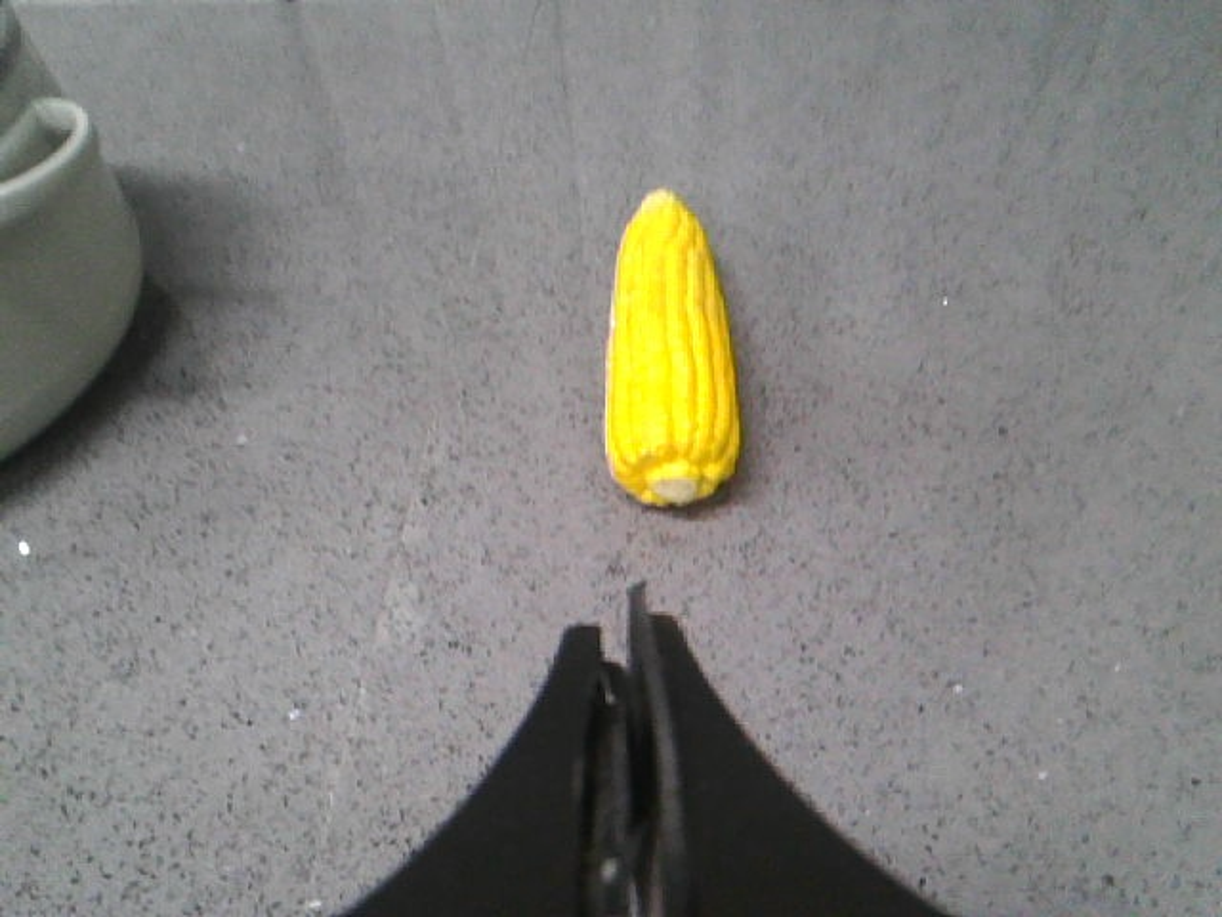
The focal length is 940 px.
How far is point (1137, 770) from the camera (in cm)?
29.1
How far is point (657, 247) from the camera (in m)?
0.405
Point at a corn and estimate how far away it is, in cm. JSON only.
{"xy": [673, 400], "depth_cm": 34.4}
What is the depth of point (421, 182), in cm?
52.2
